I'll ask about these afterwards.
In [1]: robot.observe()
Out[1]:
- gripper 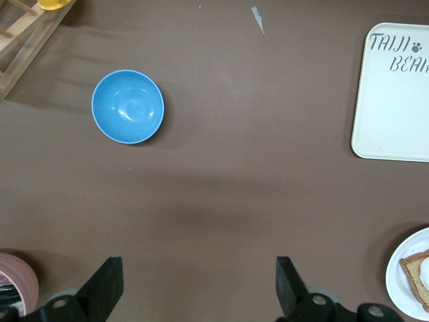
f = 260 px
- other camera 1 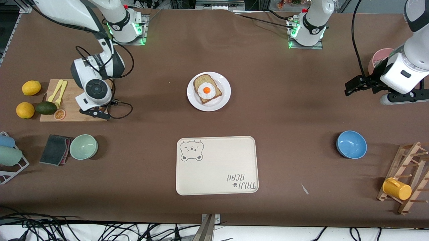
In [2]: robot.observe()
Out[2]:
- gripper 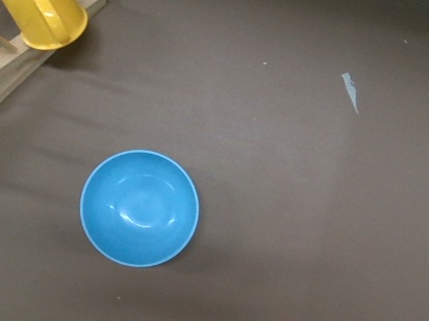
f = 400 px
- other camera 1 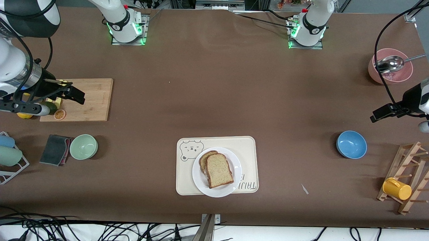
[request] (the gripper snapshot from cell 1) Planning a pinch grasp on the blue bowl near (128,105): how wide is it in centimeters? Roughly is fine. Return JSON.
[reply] {"value_cm": 13}
